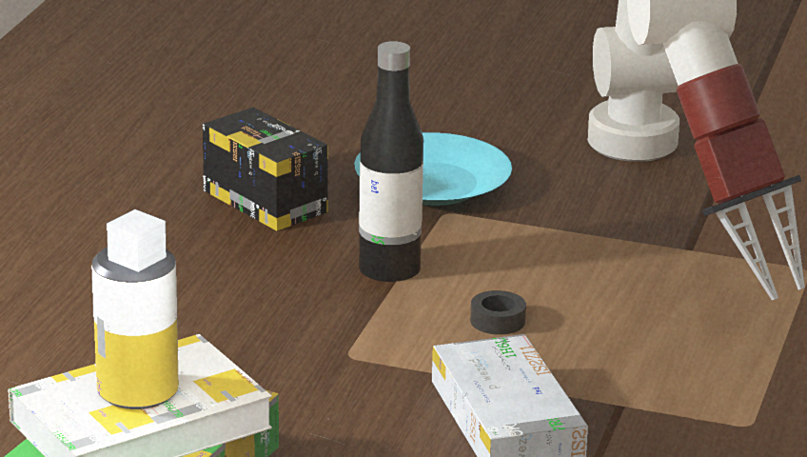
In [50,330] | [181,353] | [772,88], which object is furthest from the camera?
[772,88]

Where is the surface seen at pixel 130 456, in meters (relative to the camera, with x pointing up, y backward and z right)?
(-0.180, -2.023, -0.215)

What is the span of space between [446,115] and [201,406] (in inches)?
32.59

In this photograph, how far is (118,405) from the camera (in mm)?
2050

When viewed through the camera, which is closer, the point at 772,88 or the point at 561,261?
the point at 561,261

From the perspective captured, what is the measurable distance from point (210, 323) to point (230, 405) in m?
0.329

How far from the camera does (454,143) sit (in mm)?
2710

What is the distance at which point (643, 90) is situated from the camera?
2700 millimetres

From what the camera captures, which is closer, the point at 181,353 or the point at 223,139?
the point at 181,353

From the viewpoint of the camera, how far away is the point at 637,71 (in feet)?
8.791

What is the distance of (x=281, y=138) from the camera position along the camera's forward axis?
101.23 inches

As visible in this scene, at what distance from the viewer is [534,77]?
2.915m

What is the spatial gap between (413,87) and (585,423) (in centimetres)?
80.1

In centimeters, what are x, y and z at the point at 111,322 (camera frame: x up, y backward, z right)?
(-7.4, -201.8, -23.0)

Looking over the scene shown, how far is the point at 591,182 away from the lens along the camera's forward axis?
2672 mm

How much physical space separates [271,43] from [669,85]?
1.728 feet

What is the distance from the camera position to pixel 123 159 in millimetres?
2699

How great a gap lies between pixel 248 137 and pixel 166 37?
1.521ft

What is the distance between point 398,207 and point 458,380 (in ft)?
0.855

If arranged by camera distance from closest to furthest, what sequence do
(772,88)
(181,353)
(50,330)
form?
1. (181,353)
2. (50,330)
3. (772,88)

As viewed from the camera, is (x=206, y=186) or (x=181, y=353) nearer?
(x=181, y=353)

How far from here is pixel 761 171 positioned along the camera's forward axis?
2283 millimetres

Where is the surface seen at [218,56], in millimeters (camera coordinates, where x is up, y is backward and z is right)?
(198, -2951, -213)
